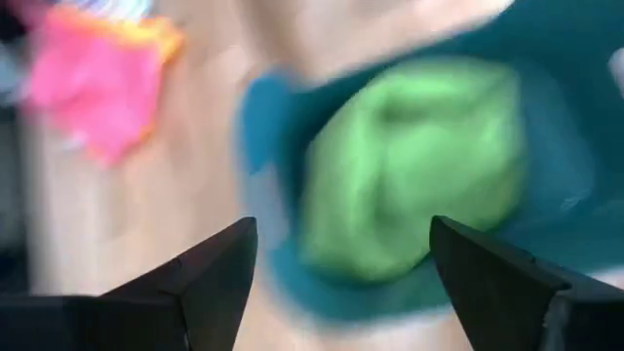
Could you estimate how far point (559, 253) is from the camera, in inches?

7.6 in.

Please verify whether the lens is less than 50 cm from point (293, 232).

Yes.

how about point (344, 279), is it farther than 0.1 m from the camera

Yes.

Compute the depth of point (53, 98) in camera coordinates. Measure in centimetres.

Point (53, 98) sits about 41.1 cm away.

